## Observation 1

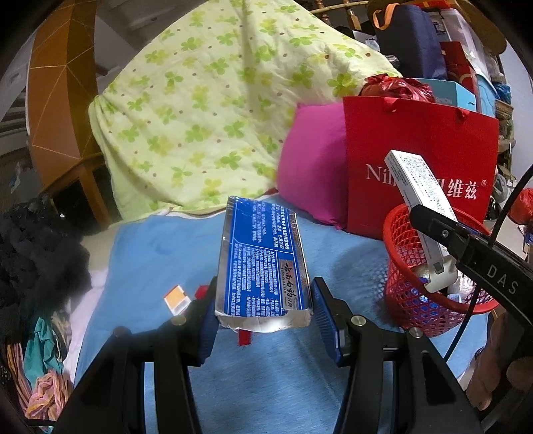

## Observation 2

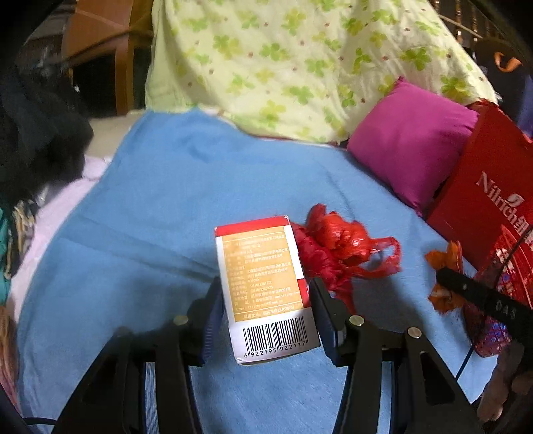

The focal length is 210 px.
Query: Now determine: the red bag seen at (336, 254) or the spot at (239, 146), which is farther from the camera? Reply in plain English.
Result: The spot at (239, 146) is deeper.
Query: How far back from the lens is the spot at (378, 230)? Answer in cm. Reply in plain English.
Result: Around 31.0 cm.
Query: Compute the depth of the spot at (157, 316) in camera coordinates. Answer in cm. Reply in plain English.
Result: The camera is 17.2 cm from the spot at (157, 316).
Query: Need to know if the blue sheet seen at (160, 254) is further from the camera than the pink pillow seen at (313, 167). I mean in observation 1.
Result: yes
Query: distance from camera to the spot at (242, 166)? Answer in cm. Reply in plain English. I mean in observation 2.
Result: It's 42.0 cm away.
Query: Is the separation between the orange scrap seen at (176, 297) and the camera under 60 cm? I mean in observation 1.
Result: yes
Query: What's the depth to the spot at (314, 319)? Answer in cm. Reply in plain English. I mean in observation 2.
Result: Estimated at 9.5 cm.
